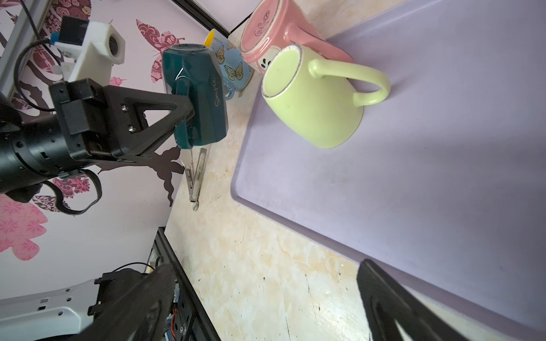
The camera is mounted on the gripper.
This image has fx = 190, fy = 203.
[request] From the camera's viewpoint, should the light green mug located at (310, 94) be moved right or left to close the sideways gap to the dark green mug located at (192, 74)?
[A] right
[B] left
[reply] B
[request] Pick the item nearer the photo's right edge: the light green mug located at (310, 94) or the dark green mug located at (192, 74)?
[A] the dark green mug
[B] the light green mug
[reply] B
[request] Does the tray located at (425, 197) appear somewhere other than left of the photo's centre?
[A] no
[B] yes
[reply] B
